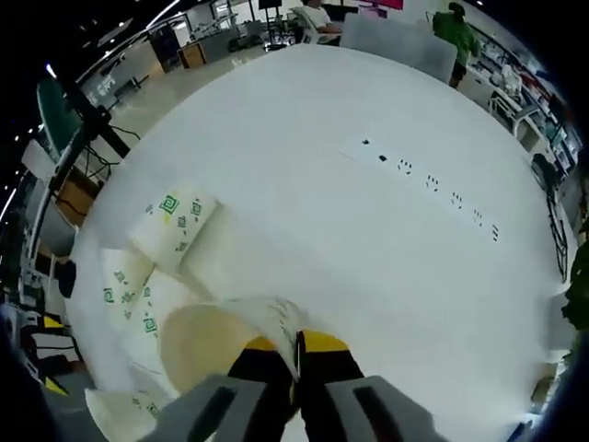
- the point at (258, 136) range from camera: 0.248 m
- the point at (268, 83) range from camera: 0.325 m
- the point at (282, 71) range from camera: 0.352 m
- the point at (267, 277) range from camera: 0.174 m
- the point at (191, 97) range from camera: 0.361 m
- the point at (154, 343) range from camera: 0.102 m
